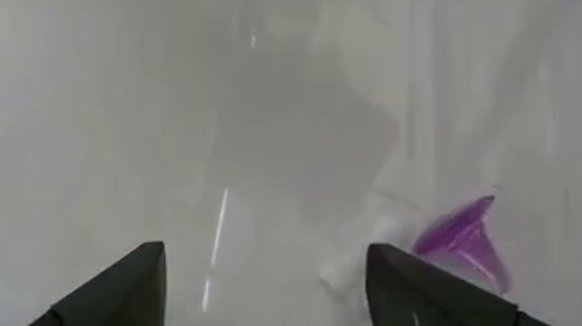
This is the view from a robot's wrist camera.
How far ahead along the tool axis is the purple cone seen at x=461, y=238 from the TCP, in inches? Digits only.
0.9

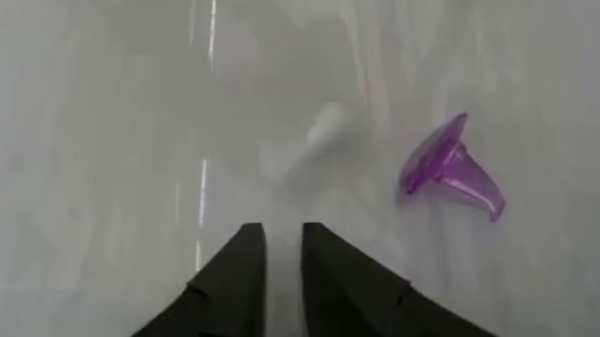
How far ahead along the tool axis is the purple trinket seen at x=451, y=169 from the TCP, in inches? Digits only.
0.3

